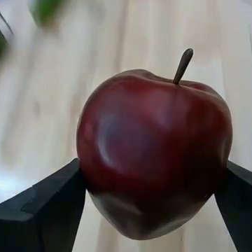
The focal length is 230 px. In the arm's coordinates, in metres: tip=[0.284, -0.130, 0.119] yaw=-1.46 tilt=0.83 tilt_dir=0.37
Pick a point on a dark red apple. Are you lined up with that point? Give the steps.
Dark red apple: at (155, 149)
Spot straight below the gripper: (150, 167)
Offset right in the picture: about 0.009 m
Offset up in the picture: about -0.005 m (as if seen from straight overhead; perspective puts the point's pixel above the landing spot)
Picture right, in the arm's axes = (cos(yaw), sin(yaw)) = (cos(-1.46), sin(-1.46)) = (0.111, -0.994)
Picture up, in the arm's axes = (-sin(yaw), cos(yaw)) = (0.994, 0.111)
Move = offset right * picture right + offset up * picture up = 0.009 * (0.111, -0.994) + (-0.005) * (0.994, 0.111) = (-0.004, -0.010) m
Goal = tip + move = (0.284, -0.130) + (-0.004, -0.010) = (0.280, -0.140) m
Distance to move = sqrt((-0.004)^2 + (-0.010)^2) = 0.011 m
Lined up (within 0.02 m)? 0.011 < 0.02, so yes
